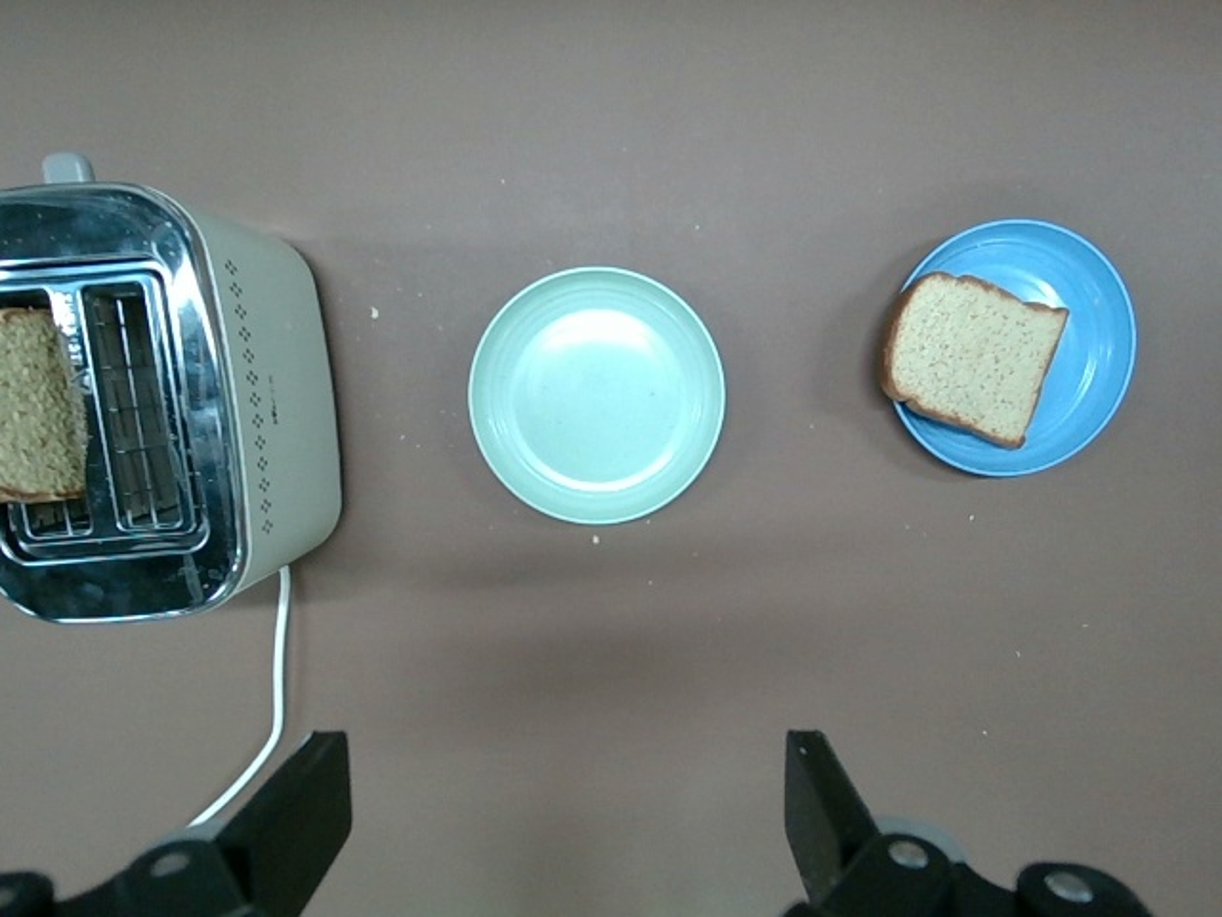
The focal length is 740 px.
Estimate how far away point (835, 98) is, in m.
0.565
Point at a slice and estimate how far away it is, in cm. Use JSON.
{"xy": [969, 352], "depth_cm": 55.7}
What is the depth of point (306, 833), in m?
0.129
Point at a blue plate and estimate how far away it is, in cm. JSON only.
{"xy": [1033, 258], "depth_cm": 57.6}
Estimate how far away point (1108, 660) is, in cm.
63.0
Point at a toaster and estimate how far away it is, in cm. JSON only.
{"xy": [188, 316], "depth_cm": 40.7}
